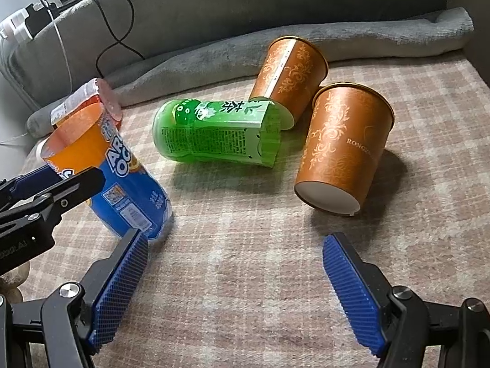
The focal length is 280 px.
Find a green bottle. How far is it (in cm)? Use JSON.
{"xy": [191, 130], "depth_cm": 25.5}
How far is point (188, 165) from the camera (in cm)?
30.8
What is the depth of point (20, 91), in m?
0.52
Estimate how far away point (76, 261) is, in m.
0.27
